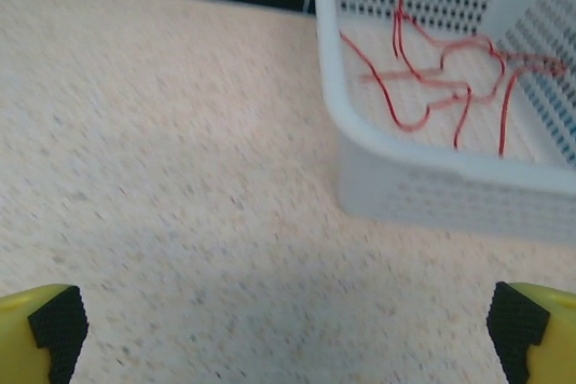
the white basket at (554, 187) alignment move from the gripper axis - 4.9 inches to the right / 1.1 inches down
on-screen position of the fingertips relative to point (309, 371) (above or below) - above
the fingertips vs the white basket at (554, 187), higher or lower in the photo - lower
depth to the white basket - 7.6 inches
